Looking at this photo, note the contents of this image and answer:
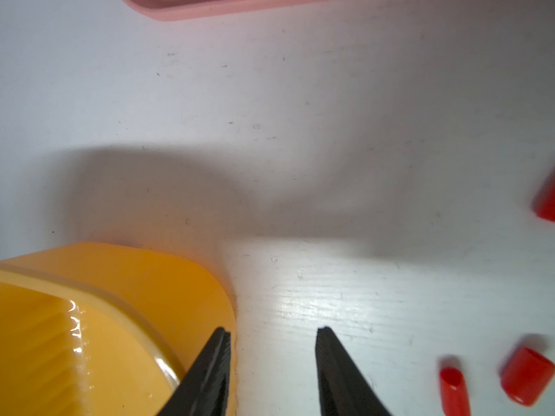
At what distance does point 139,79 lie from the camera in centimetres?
13.3

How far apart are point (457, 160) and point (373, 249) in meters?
0.05

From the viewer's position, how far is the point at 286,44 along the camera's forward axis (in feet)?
0.37

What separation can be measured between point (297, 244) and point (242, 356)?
0.08 metres

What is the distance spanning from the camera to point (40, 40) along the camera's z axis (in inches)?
5.67

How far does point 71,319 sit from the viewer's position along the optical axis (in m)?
0.17

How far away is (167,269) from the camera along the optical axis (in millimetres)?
124

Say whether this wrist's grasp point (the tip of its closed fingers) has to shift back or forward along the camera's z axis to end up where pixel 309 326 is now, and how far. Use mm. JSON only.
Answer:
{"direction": "forward", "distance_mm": 42}

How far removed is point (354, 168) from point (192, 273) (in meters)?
0.10

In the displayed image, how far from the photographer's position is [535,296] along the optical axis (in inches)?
4.35

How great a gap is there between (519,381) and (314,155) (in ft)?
0.45

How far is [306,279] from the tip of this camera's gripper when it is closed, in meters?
0.04

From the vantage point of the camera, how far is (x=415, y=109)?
0.352 ft

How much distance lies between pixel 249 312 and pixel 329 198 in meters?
0.08

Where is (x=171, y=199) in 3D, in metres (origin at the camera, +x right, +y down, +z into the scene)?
(-0.066, -0.005, 0.142)

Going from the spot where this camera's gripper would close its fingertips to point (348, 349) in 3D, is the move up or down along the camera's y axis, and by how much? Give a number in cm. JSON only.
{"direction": "down", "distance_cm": 2.5}

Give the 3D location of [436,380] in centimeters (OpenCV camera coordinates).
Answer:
(8.4, 8.5, 12.7)

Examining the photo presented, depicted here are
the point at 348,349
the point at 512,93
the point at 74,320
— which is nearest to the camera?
the point at 512,93

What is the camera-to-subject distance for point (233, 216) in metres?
0.14

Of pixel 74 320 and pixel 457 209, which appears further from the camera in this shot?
pixel 74 320

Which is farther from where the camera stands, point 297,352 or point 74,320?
point 74,320

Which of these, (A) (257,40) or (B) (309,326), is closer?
(A) (257,40)

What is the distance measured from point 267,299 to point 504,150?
0.434 ft

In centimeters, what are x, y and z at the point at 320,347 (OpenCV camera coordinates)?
(1.6, 4.9, 8.9)

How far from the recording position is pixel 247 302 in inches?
5.66

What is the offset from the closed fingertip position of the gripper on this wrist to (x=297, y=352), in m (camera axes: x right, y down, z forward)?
(0.015, 0.031, 0.047)

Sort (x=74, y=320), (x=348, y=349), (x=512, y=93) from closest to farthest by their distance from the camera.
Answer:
(x=512, y=93), (x=348, y=349), (x=74, y=320)
